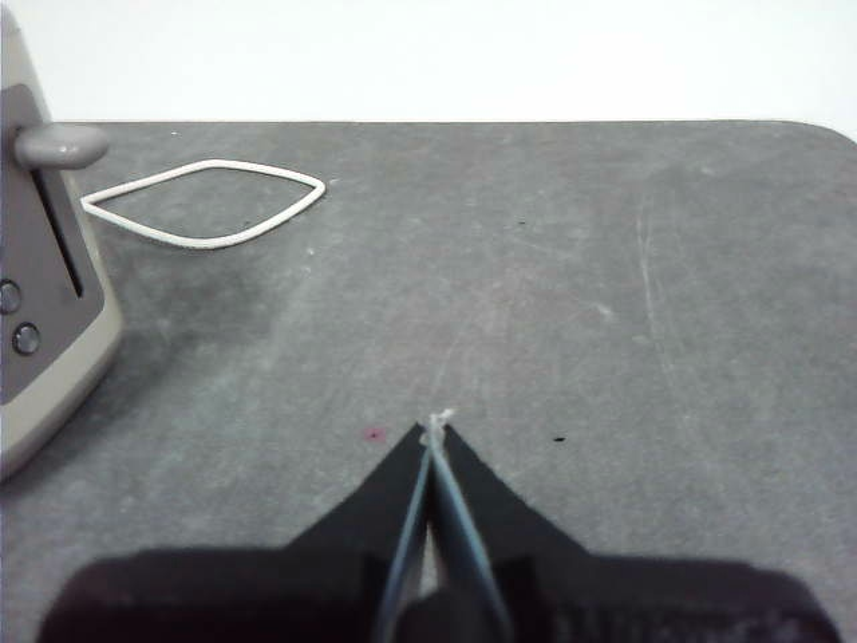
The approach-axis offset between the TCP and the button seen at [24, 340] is twelve centimetres.
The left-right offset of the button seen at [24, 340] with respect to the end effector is seventeen centimetres left.
